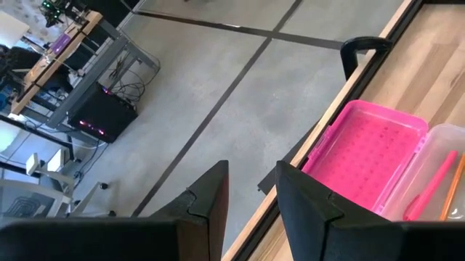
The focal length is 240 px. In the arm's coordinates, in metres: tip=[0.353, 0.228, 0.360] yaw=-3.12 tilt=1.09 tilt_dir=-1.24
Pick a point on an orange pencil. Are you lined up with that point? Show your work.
Orange pencil: pixel (453, 189)
Where the gripper would land if it went straight down: below the picture
Error right in the picture ≈ 0.153 m
Error up in the picture ≈ 0.087 m
Picture right, in the arm's axes = (cos(yaw), sin(yaw)) = (cos(-3.12), sin(-3.12)) = (-1.000, -0.022)
Picture up, in the arm's axes = (-sin(yaw), cos(yaw)) = (0.022, -1.000)
Move = error right * picture right + error up * picture up = 0.153 * (-1.000, -0.022) + 0.087 * (0.022, -1.000) = (-0.151, -0.090) m
Goal = tip + move = (0.353, 0.228) + (-0.151, -0.090) = (0.202, 0.138) m
Length of the move = sqrt((-0.151)^2 + (-0.090)^2) = 0.176 m
Lined up (within 0.02 m)? 0.176 >= 0.02, so no
